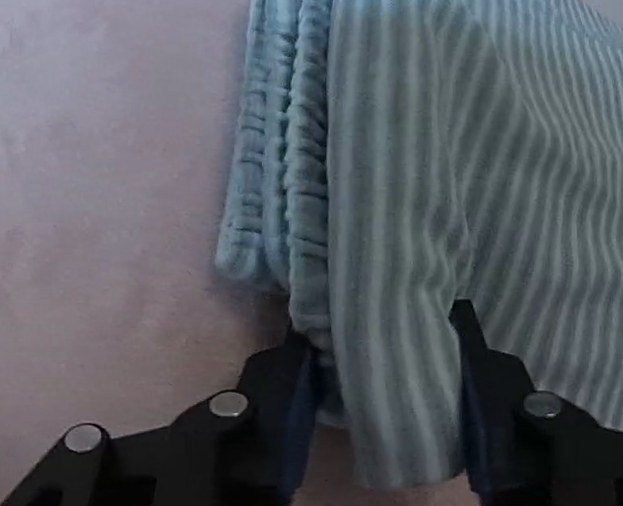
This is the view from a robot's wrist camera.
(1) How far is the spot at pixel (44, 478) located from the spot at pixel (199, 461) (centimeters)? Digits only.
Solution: 3
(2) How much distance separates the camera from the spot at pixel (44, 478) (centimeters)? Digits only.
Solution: 6
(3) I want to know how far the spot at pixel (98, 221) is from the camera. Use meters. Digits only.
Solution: 0.11
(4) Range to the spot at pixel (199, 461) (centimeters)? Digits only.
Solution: 7
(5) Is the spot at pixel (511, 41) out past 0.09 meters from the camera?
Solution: yes
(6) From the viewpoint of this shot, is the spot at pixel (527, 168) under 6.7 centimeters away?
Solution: no
